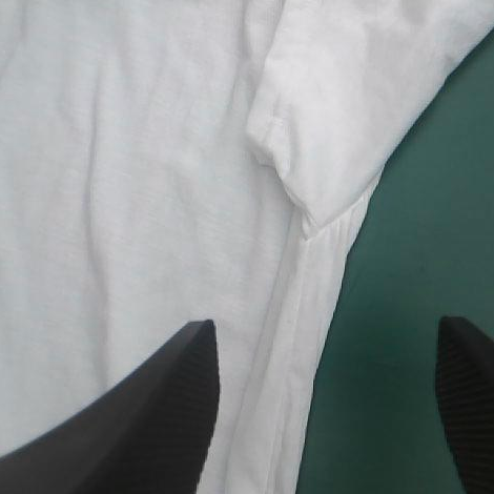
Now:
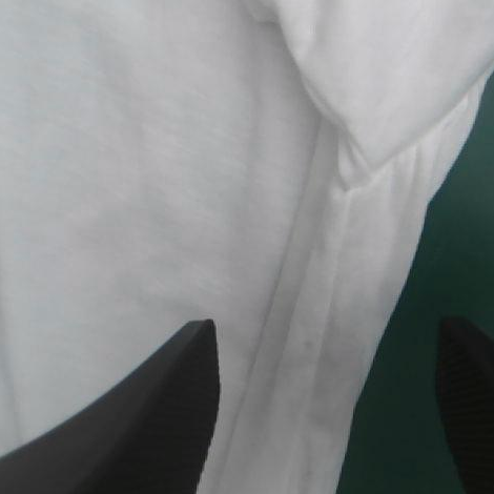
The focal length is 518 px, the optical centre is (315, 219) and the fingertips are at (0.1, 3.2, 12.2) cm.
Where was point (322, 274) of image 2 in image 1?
[296, 283]
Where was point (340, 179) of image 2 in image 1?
[303, 233]
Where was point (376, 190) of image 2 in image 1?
[322, 239]
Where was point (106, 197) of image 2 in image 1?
[173, 260]
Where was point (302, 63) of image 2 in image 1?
[284, 180]
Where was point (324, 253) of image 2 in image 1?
[296, 272]
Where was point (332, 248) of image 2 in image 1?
[301, 269]
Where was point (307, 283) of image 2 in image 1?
[288, 289]
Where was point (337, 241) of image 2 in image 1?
[303, 265]
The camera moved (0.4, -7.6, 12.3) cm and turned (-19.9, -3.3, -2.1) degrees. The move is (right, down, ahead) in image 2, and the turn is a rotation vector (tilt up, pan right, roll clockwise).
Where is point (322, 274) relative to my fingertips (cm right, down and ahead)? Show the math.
In image 1: (296, 283)
Lens distortion: small
With the camera's turn undone = (296, 283) rotated by (19.9, 3.3, 2.1) degrees = (327, 101)
Shift in y = 101 − 274 = -173 px
Pixels from centre = 101 − 219 = -118 px
Depth = (focal length × move down − pixels from centre × move ahead) / shift = (518 × (-7.6) − (-118) × 12.3) / (-173) = (-3936.8 − (-1451.4)) / (-173) = -2485.4 / (-173) = 14.4 cm
Right of the camera = (x − centre x) × depth / focal length = (322 − 315) × 14.4 / 518 = 0.2 cm
Down from the camera = (y − centre y) × depth / focal length = (274 − 219) × 14.4 / 518 = 1.5 cm
Offset = (right, down, depth) − fingertips = (0.2, 1.5, 14.4) − (0.1, 3.2, 12.2) = (0.1, -1.7, 2.2) cm
If I closed now, would that point be between the fingertips? no
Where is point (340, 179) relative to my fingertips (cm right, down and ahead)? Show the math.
In image 1: (303, 233)
Lens distortion: small
With the camera's turn undone = (303, 233) rotated by (19.9, 3.3, 2.1) degrees = (336, 47)
Shift in y = 47 − 179 = -132 px
Pixels from centre = 47 − 219 = -172 px
Depth = (focal length × move down − pixels from centre × move ahead) / shift = (518 × (-7.6) − (-172) × 12.3) / (-132) = (-3936.8 − (-2115.6)) / (-132) = -1821.2 / (-132) = 13.8 cm
Right of the camera = (x − centre x) × depth / focal length = (340 − 315) × 13.8 / 518 = 0.7 cm
Down from the camera = (y − centre y) × depth / focal length = (179 − 219) × 13.8 / 518 = -1.1 cm
Offset = (right, down, depth) − fingertips = (0.7, -1.1, 13.8) − (0.1, 3.2, 12.2) = (0.6, -4.3, 1.6) cm
If I closed now, would that point be between the fingertips? no
